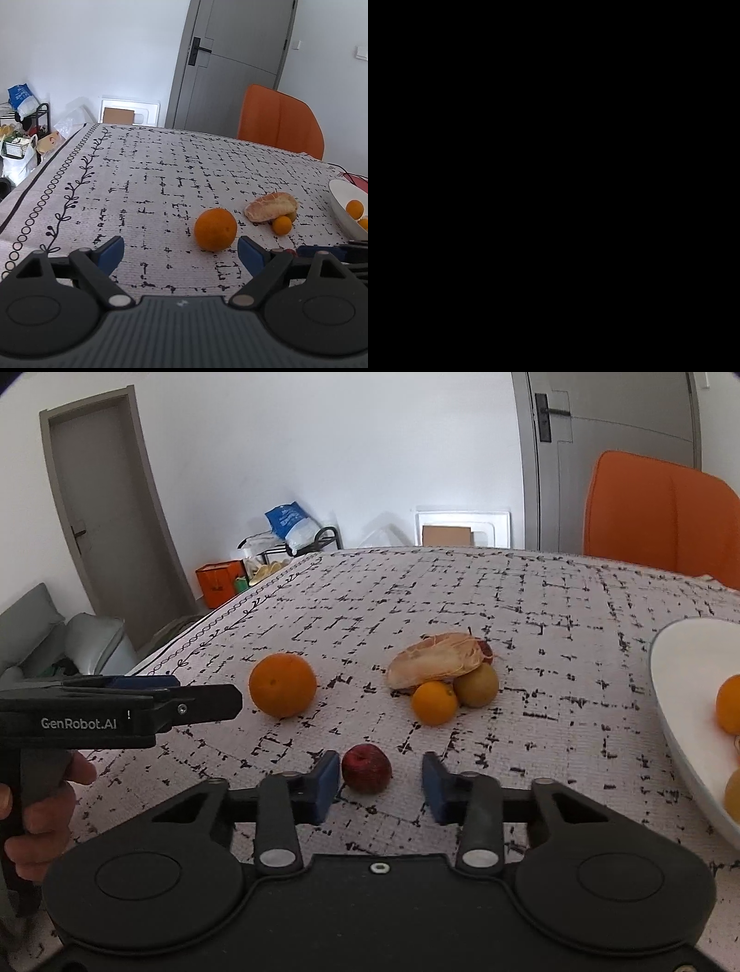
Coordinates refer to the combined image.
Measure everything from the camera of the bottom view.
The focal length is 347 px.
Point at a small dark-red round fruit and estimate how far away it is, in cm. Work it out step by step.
Pixel: (367, 768)
Edge pixels: (366, 743), (366, 794)
Size in pixels = 794 - 743 = 51 px
True size ~ 2.5 cm
Distance from the camera = focal length * true size / size in pixels = 347 * 2.5 / 51 = 17.0 cm
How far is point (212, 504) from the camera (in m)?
2.005
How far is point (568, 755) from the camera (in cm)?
15.7
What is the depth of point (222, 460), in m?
1.753
